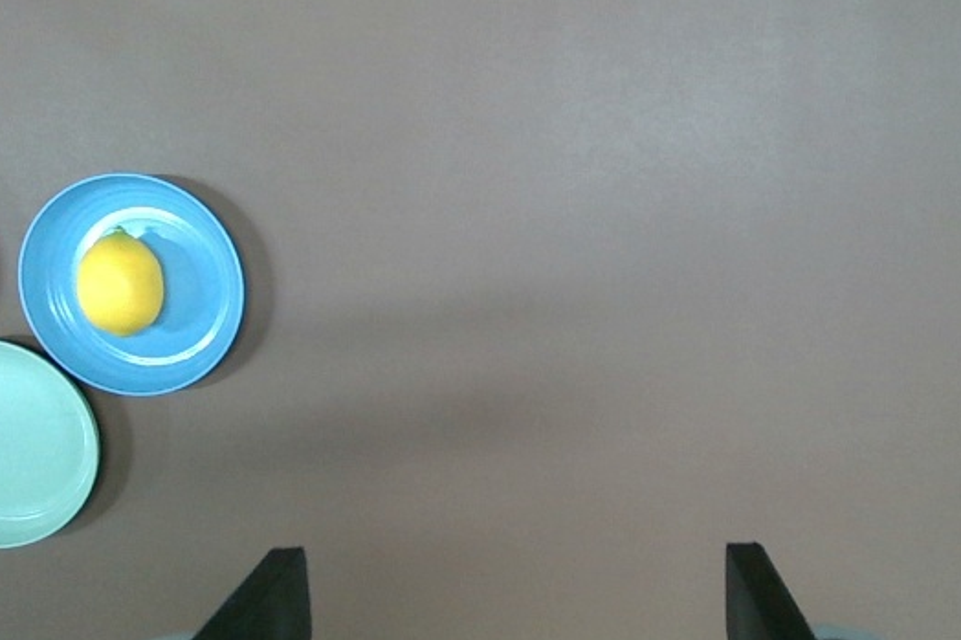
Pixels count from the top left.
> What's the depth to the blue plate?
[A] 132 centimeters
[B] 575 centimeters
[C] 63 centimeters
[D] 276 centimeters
[C] 63 centimeters
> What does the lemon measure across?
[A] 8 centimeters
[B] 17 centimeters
[A] 8 centimeters
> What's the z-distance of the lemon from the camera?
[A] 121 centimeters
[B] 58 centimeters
[B] 58 centimeters
